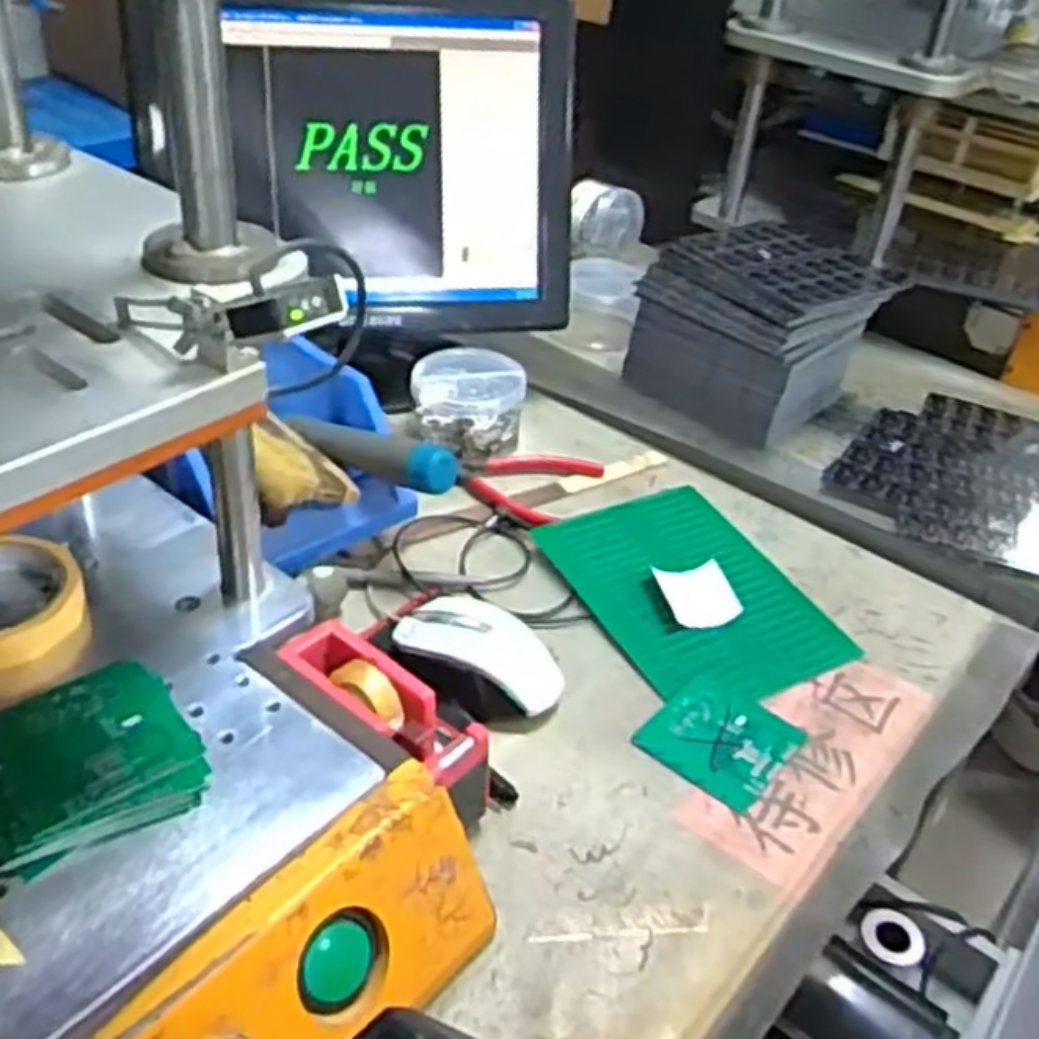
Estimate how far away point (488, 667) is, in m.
0.663
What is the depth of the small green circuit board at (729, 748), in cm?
67.0
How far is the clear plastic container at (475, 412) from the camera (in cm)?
92.6
